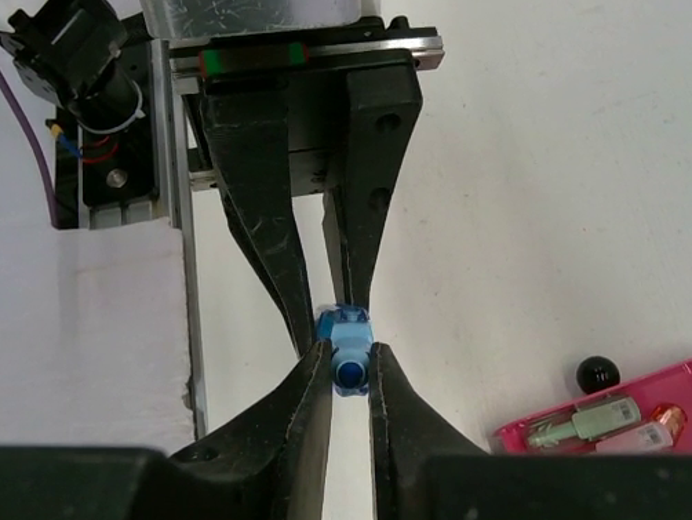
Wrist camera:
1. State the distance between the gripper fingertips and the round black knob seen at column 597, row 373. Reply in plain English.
About 11.6 inches from the round black knob seen at column 597, row 373.
